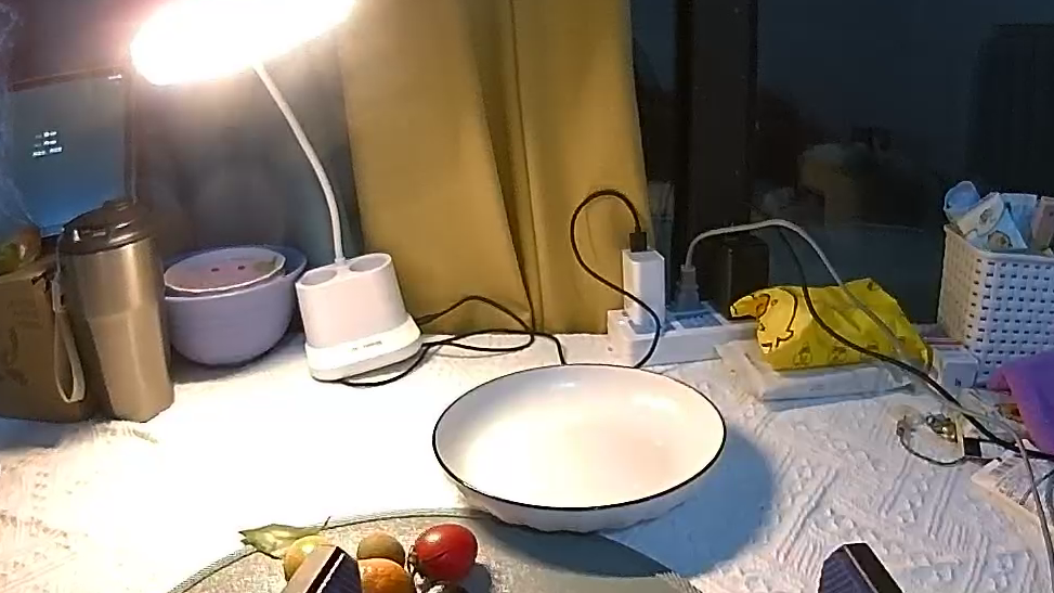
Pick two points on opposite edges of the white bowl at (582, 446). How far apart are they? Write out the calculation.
Real size ≈ 17.2 cm
Edge pixels: (433, 447), (721, 447)
Size in the image = 721 − 433 = 288 px
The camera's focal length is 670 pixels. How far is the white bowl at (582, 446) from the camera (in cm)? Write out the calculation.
Depth = focal length × real size ÷ size in the image = 670 × 17.2 ÷ 288 = 40.0 cm
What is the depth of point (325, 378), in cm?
52.5
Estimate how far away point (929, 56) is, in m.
0.576
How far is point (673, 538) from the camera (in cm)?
34.9
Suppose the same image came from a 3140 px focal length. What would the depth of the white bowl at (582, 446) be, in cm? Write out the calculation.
Depth = focal length × real size ÷ size in the image = 3140 × 17.2 ÷ 288 = 187.5 cm
